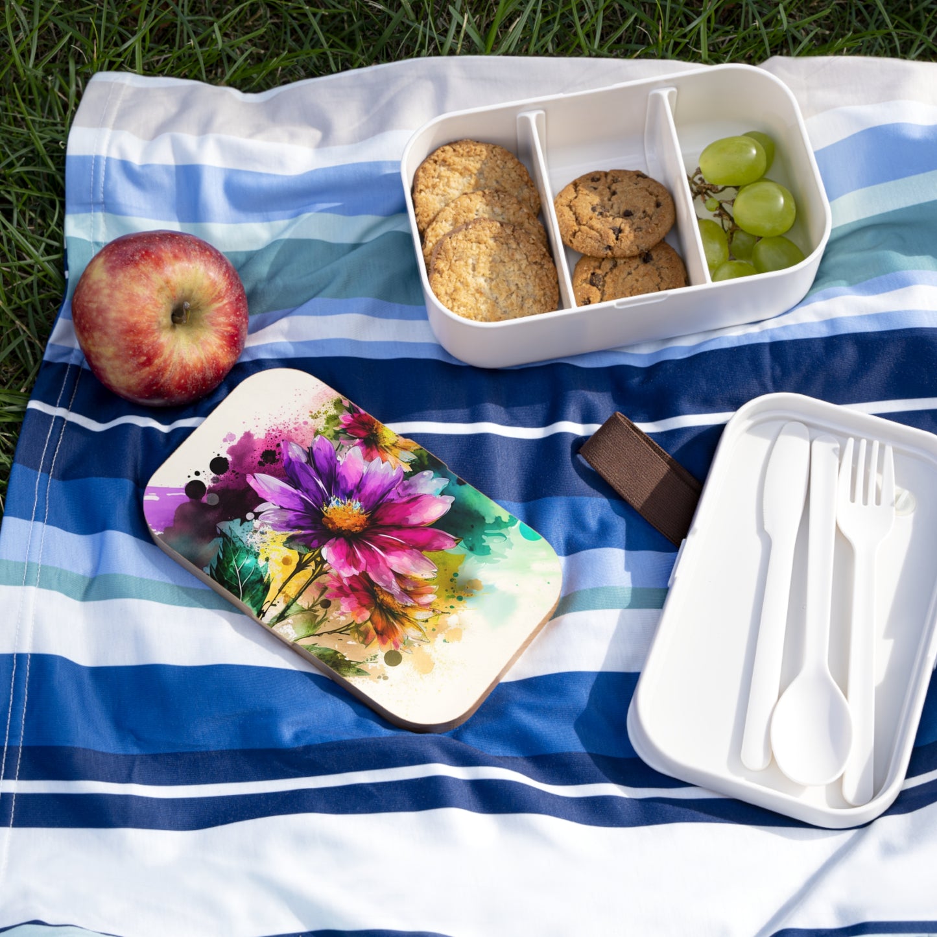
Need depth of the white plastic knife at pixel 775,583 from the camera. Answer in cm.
58 cm

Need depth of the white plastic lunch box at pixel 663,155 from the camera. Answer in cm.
63 cm

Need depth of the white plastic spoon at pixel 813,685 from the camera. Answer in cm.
56 cm

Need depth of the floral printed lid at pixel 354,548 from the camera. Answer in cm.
61 cm

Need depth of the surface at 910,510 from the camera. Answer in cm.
59 cm

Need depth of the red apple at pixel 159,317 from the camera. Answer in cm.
60 cm

